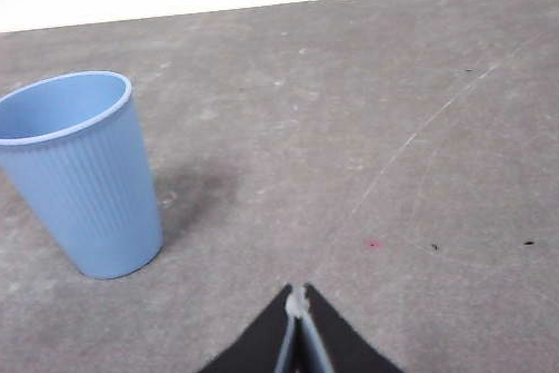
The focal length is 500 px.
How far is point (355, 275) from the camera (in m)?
0.287
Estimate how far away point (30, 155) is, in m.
0.244
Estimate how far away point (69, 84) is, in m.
0.301
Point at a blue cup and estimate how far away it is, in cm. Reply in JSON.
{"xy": [63, 135], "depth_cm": 24.4}
